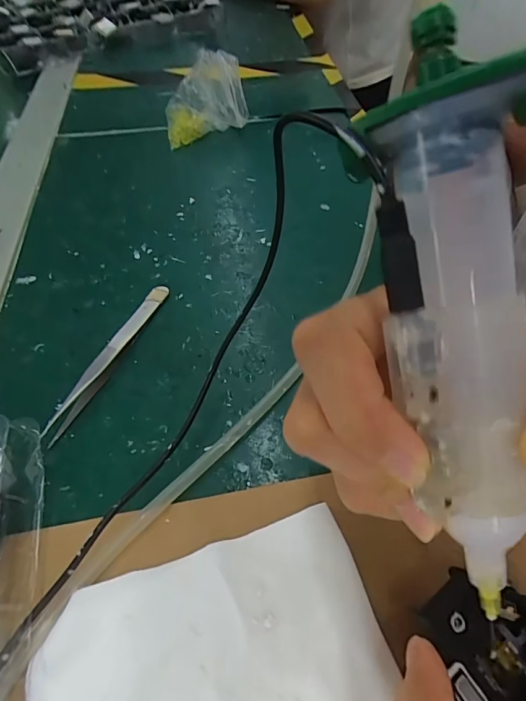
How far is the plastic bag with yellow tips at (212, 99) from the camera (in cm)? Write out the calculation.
Edge pixels: (202, 48), (202, 137)
Actual size across the view ≈ 8.0 cm
Size in the image = 137 - 48 = 89 px
Focal length ≈ 420 px
Depth = focal length * actual size / size in the image = 420 * 8.0 / 89 = 37.8 cm
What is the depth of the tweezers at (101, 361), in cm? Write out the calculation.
Edge pixels: (163, 285), (47, 446)
Actual size across the view ≈ 11.3 cm
Size in the image = sqrt((163 - 47)^2 + (446 - 285)^2) = 198 px
Depth = focal length * actual size / size in the image = 420 * 11.3 / 198 = 24.0 cm
